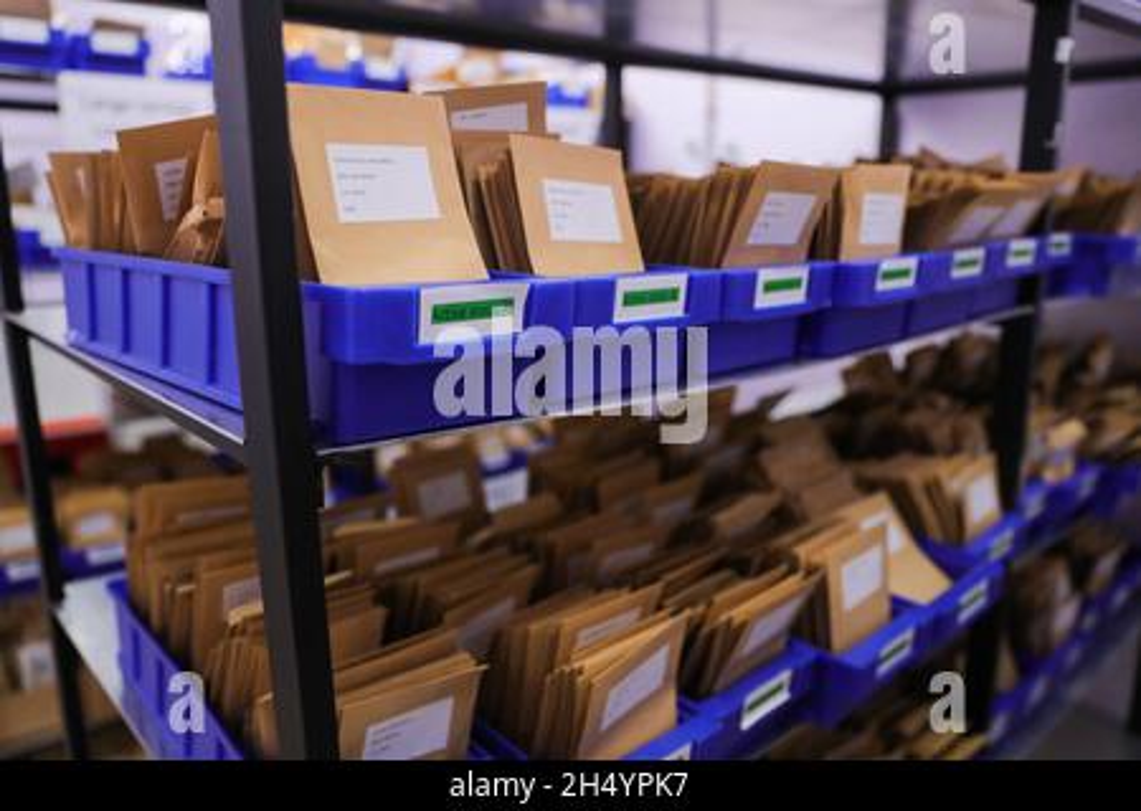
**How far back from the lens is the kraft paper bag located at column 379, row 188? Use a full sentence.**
The z-distance from the camera to the kraft paper bag located at column 379, row 188 is 0.801 metres.

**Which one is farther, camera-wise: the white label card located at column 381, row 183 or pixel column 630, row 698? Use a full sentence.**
Out of the white label card located at column 381, row 183 and pixel column 630, row 698, the one further from the camera is pixel column 630, row 698.

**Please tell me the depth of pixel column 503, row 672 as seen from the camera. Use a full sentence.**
From the lens, pixel column 503, row 672 is about 1.090 metres away.

